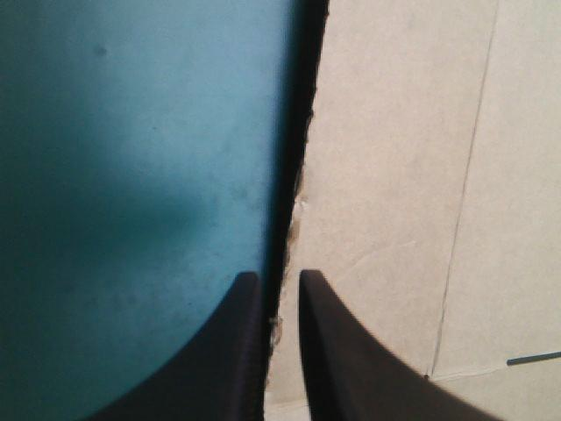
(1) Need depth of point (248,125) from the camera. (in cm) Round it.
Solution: 17
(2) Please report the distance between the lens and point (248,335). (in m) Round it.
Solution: 0.09
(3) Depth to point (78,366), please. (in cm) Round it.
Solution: 16
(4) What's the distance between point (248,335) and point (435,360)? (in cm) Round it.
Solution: 18
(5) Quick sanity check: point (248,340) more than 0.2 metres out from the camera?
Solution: no
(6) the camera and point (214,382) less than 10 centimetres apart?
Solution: yes
